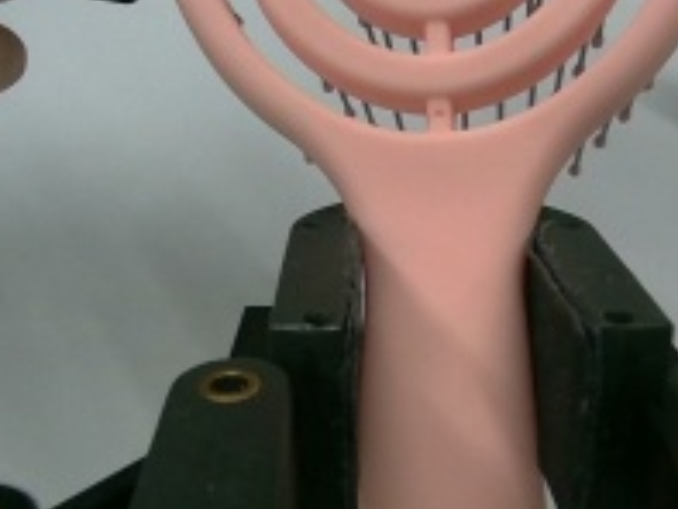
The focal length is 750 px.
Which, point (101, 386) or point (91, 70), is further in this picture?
point (91, 70)

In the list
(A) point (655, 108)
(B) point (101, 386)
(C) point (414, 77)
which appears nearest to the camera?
(C) point (414, 77)

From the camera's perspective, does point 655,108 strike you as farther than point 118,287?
Yes

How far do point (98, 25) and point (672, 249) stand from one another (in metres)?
0.280

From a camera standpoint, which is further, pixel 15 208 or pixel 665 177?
pixel 15 208

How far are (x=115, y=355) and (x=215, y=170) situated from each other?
0.083 meters

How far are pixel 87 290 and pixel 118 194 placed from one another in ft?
0.148

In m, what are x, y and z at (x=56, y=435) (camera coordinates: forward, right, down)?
(0.219, -0.080, 0.051)

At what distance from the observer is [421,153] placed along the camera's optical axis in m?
0.075

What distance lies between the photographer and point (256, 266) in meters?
0.249

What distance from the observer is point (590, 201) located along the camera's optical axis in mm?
248

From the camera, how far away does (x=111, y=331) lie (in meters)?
0.240

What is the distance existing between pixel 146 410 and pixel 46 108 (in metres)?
0.164

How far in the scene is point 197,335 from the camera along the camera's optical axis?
0.235 metres

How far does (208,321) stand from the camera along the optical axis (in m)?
0.237

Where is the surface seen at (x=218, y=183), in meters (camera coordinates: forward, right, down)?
(0.278, -0.044, -0.026)

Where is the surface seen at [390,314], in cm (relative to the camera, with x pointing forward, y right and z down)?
(7.5, 0.5, 0.6)

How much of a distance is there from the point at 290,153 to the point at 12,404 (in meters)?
0.128

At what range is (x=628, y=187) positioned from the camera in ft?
0.822

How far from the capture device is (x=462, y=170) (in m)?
0.074

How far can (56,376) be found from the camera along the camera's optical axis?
23.2cm

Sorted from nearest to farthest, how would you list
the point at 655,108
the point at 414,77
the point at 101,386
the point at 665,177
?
the point at 414,77 → the point at 101,386 → the point at 665,177 → the point at 655,108

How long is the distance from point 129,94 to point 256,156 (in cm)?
7.6
